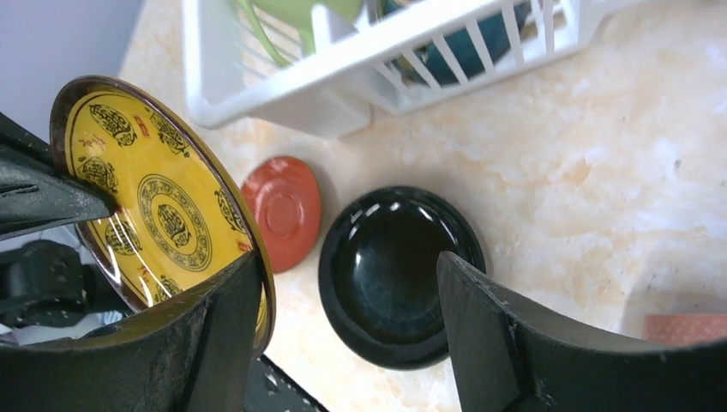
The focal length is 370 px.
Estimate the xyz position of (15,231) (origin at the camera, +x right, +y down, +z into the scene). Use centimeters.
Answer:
(-18.7, 1.2, 19.6)

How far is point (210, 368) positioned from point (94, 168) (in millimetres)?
165

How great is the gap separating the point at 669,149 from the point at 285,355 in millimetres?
363

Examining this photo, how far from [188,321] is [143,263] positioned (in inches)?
6.34

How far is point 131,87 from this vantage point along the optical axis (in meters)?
0.148

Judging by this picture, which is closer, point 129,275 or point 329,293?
point 129,275

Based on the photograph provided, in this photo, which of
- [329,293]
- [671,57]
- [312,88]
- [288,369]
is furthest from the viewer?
[288,369]

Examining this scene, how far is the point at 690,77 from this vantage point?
0.243 metres

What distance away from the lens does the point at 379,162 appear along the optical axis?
349 mm

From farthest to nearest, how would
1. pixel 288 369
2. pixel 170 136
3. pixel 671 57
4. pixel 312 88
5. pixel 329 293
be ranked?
pixel 288 369, pixel 329 293, pixel 671 57, pixel 312 88, pixel 170 136

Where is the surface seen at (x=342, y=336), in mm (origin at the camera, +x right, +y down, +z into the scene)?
(-18, 110, 319)

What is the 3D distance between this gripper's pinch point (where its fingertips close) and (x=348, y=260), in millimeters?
193

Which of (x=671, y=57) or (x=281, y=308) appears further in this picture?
(x=281, y=308)

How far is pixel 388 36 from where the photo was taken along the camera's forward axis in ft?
0.620

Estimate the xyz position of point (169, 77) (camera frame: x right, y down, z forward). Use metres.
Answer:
(-0.281, -0.189, 0.531)

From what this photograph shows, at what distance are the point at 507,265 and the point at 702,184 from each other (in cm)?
13.1

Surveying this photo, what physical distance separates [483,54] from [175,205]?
21.2cm

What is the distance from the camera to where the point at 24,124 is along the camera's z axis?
1.901 feet

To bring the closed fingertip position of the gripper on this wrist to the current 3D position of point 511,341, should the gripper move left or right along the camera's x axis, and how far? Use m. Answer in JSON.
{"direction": "right", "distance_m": 0.036}

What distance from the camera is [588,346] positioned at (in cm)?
6.1

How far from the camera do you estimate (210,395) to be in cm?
8.9

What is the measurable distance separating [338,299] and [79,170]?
213mm

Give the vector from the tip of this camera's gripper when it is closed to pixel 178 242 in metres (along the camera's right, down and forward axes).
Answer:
(-0.093, -0.003, 0.044)

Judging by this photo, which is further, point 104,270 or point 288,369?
point 288,369

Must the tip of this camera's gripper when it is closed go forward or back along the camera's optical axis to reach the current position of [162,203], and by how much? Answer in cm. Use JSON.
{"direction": "forward", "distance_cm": 3.9}

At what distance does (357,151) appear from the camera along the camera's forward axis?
1.186 feet

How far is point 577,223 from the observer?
26.5 centimetres
